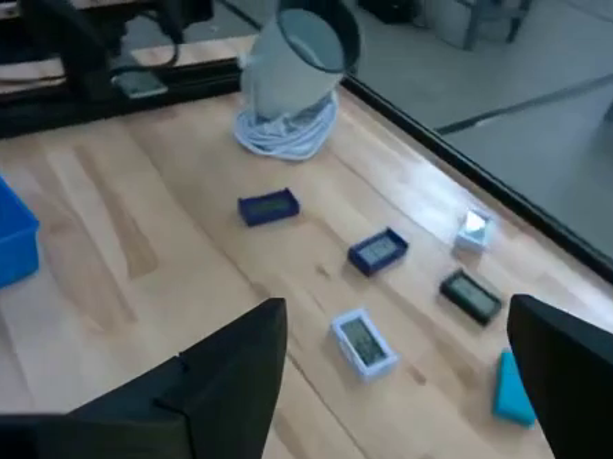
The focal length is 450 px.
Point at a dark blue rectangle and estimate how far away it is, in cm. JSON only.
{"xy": [251, 206], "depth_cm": 50.0}
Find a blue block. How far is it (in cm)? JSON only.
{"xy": [511, 408], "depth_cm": 37.8}
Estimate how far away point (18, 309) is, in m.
0.38
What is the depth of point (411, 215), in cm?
55.6
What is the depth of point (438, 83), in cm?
286.7
